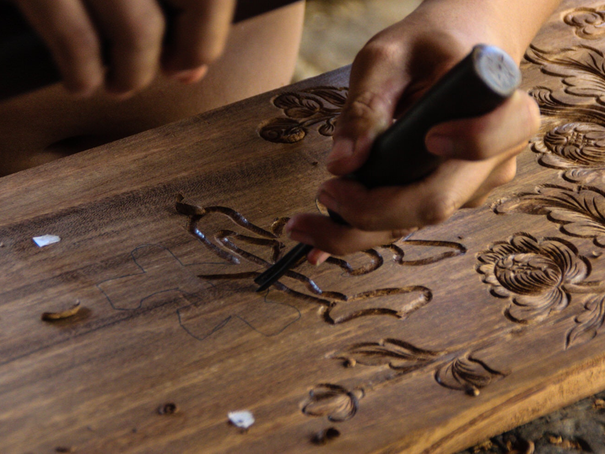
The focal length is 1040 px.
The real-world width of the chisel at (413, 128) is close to 3cm.
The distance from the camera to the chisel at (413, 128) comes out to 50cm.
